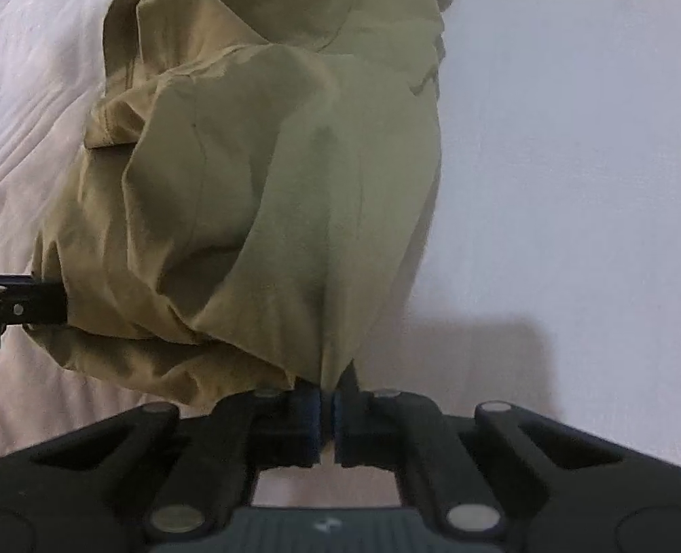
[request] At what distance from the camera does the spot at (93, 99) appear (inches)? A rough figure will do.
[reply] 12 in
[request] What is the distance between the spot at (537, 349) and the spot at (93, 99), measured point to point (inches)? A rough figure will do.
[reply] 13 in
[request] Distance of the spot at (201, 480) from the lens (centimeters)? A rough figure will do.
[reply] 7 cm
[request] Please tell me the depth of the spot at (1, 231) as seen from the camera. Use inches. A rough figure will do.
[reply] 11 in
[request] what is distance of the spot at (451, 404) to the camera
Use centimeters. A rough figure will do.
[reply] 20 cm
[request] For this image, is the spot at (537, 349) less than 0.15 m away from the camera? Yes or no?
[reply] no
